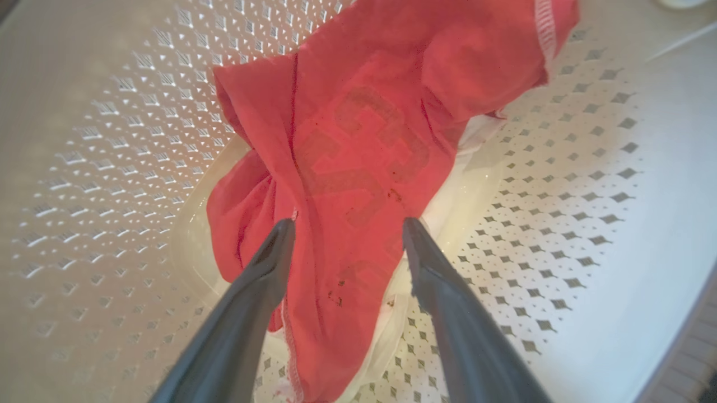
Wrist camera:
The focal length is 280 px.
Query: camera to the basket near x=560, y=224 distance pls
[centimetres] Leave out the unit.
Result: 15.2
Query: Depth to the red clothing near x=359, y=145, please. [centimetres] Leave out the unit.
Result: 17.8
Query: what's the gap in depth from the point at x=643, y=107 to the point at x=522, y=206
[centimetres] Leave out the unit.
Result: 6.2
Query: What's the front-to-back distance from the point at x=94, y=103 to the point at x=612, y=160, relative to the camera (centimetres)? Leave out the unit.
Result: 3.0
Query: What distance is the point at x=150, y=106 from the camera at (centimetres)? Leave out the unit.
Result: 12.8
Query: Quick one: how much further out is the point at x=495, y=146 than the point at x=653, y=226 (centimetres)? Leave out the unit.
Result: 8.8
